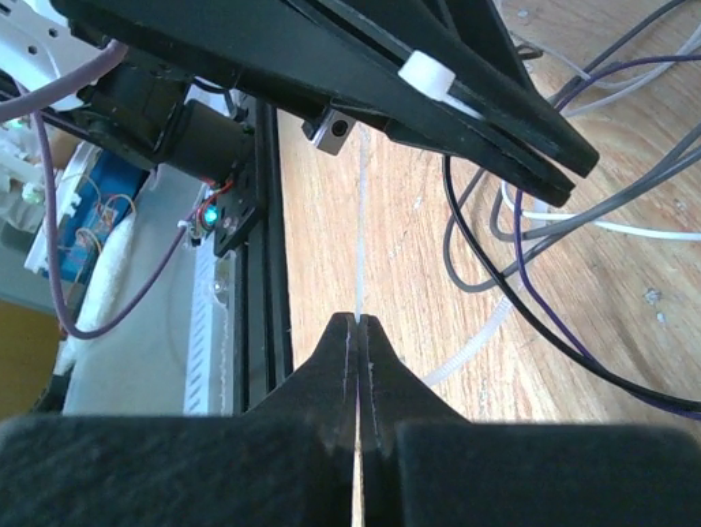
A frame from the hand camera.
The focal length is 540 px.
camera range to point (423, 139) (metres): 0.158
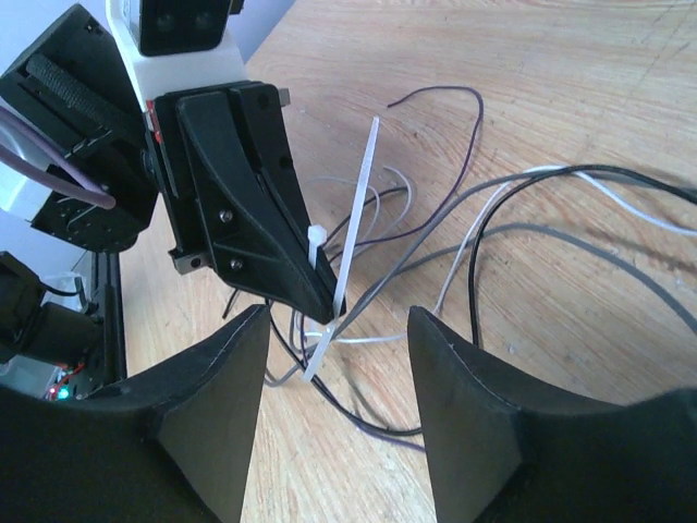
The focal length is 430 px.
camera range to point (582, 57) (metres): 0.240
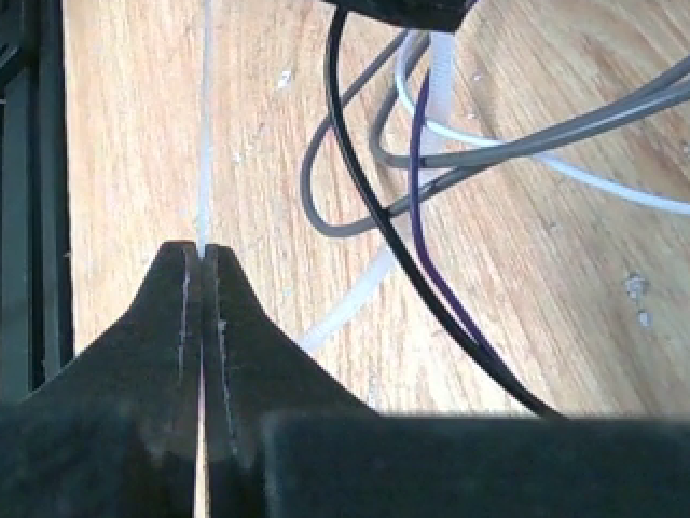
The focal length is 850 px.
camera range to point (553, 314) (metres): 0.194
